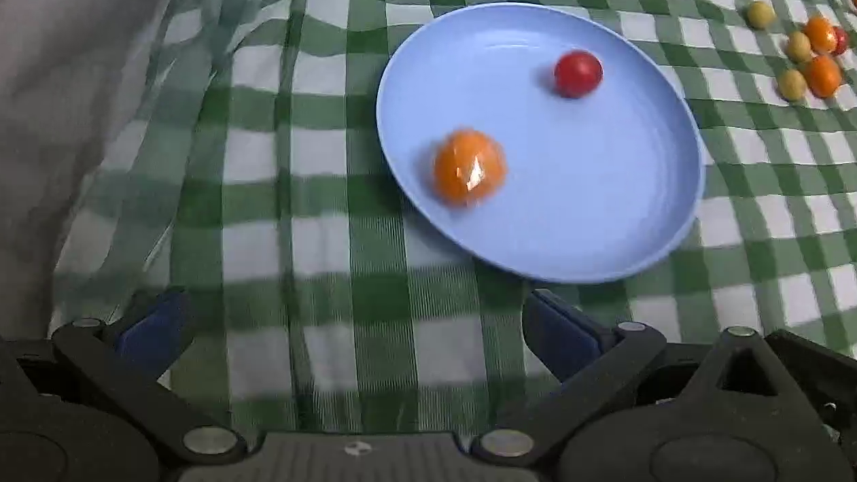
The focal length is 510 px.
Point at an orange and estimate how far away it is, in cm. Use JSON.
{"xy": [468, 169], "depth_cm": 24.3}
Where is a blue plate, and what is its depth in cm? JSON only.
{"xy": [600, 194], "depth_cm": 26.1}
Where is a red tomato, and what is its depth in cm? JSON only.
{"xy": [578, 74], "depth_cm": 28.4}
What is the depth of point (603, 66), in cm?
30.6
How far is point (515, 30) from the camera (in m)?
0.322
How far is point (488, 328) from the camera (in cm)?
22.7
